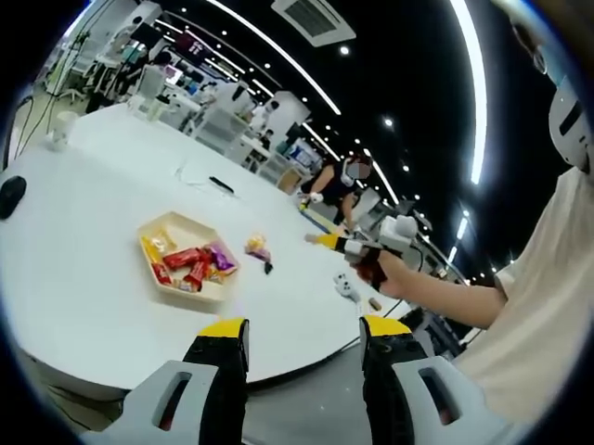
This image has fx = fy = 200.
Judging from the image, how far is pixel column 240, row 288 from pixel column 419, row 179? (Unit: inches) Approximately 194.8in.
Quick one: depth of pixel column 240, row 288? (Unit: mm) Approximately 386mm.
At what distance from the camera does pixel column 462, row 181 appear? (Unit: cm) Approximately 275.5cm.
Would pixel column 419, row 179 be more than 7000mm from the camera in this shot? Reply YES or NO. NO.
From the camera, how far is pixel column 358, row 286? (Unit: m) Approximately 0.973m.
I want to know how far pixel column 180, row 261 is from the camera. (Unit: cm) Approximately 29.0cm.
